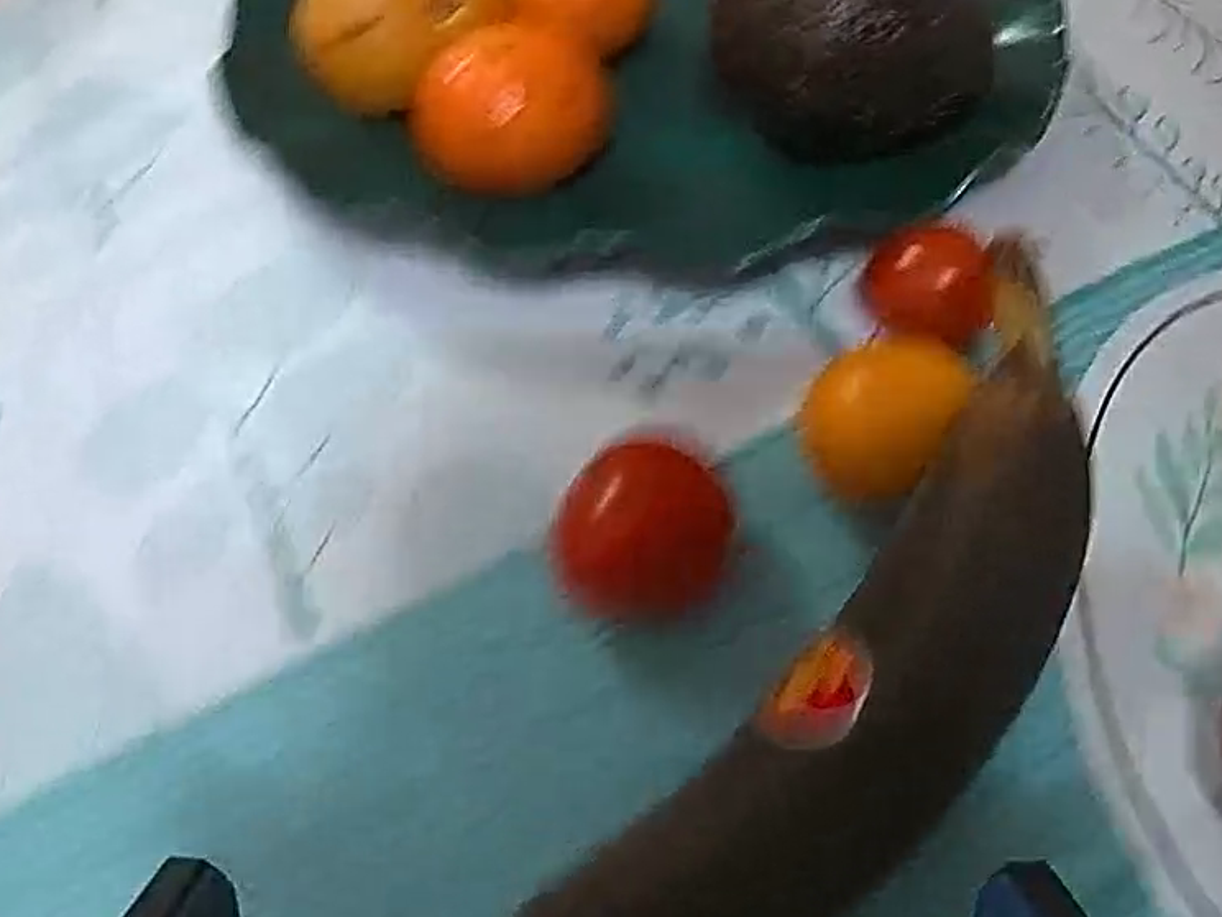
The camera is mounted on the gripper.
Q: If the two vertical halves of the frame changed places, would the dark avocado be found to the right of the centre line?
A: no
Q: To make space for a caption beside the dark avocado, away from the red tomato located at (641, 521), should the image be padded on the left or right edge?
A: right
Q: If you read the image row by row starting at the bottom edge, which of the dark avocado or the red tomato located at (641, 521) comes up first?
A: the red tomato
